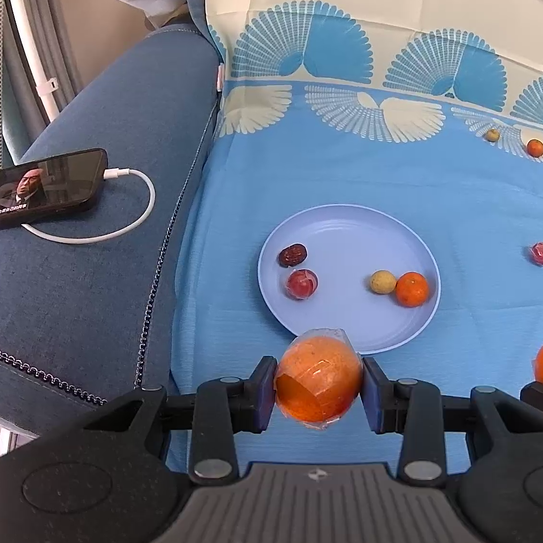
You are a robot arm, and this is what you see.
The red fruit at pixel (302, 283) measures 3.0 centimeters across.
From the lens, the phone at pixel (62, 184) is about 23.3 centimeters away.
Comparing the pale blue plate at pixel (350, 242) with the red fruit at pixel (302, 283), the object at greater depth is the pale blue plate.
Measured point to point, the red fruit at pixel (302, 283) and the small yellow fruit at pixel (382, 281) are 8.6 centimeters apart.
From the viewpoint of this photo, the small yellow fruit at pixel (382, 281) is 38.0 centimeters away.
